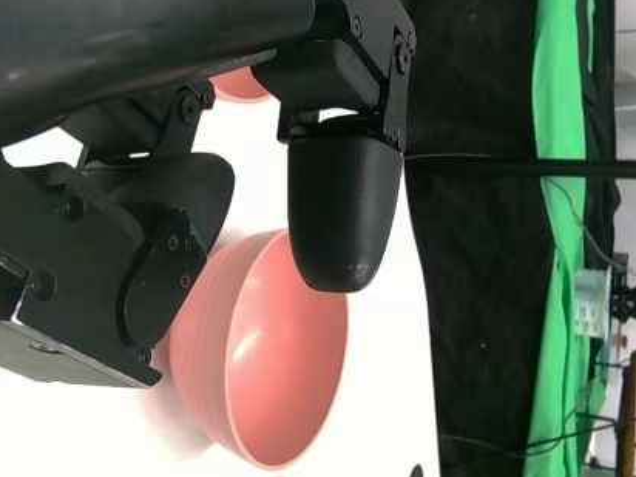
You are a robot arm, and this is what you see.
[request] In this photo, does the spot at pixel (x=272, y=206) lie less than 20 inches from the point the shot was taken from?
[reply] yes
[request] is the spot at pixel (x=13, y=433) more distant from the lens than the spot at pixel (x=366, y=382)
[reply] no
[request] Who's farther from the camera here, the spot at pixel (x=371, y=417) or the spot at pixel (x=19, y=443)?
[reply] the spot at pixel (x=371, y=417)
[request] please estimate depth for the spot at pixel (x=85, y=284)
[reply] approx. 3.7 inches
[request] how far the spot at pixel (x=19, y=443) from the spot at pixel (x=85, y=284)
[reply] approx. 7.1 inches
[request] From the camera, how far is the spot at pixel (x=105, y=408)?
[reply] approx. 10.9 inches
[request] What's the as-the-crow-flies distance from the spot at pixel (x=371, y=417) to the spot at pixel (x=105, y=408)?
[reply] approx. 12.7 inches
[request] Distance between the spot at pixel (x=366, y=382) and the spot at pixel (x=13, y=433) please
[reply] approx. 13.6 inches
